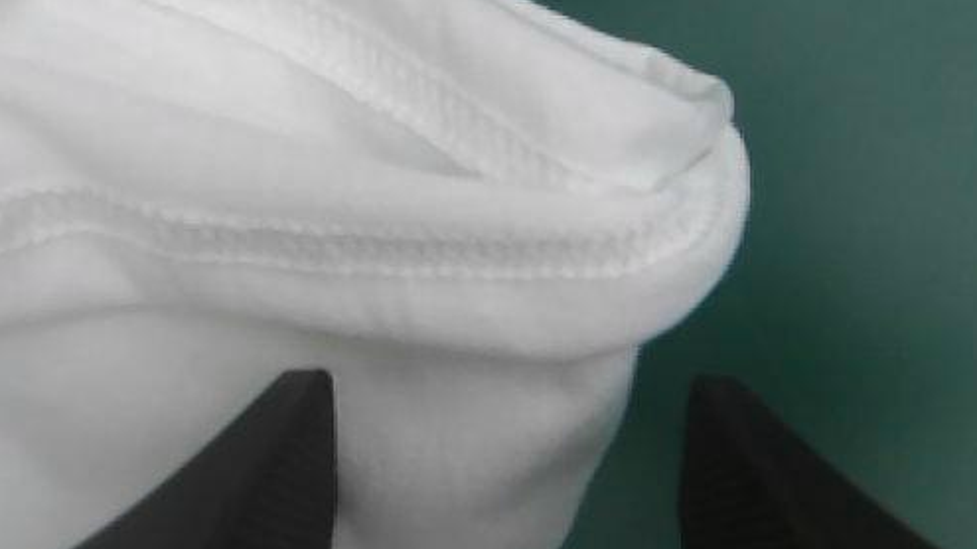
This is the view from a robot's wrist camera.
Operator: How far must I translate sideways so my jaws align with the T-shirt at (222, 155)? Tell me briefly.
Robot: Probably 3.7cm left.
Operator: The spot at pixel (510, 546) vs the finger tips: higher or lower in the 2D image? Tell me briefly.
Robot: The spot at pixel (510, 546) is lower in the 2D image.
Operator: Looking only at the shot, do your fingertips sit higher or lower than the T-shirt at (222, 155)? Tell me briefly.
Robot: The fingertips are lower in the shot.
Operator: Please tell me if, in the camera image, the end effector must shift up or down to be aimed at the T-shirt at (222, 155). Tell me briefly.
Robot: Up, as the camera sees it.
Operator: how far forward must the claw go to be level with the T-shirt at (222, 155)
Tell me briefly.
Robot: Looks like 1.6cm.
